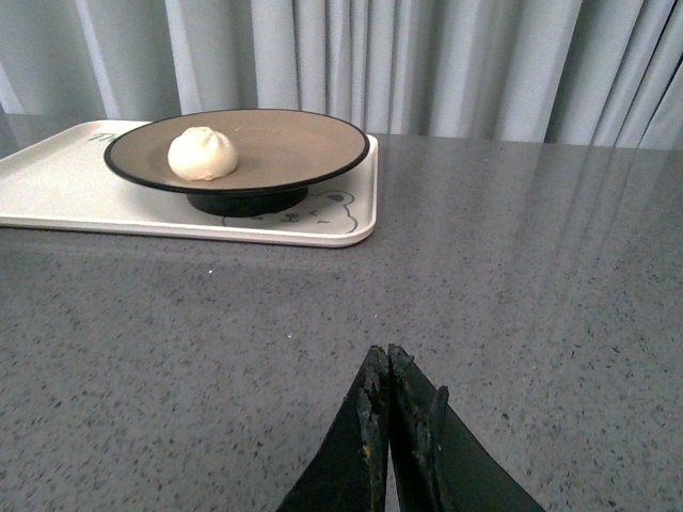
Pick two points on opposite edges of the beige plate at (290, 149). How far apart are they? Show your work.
Physical size ≈ 21.8 cm
Edge pixels: (105, 153), (367, 153)
Size in pixels = 367 - 105 = 262 px
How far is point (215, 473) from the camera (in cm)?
17.4
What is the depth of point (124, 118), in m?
0.613
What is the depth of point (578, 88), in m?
0.552
